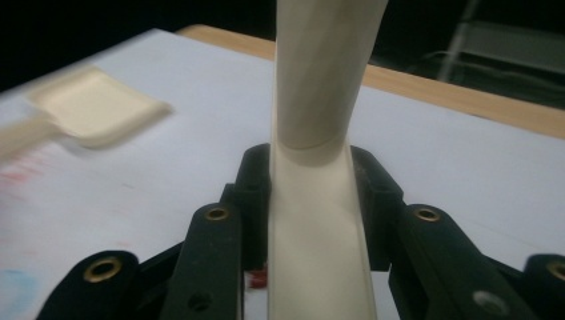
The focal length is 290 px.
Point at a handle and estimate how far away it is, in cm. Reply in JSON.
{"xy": [25, 132], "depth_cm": 30.2}
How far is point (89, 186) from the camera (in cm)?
27.0
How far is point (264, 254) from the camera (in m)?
0.080
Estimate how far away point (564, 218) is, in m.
0.231
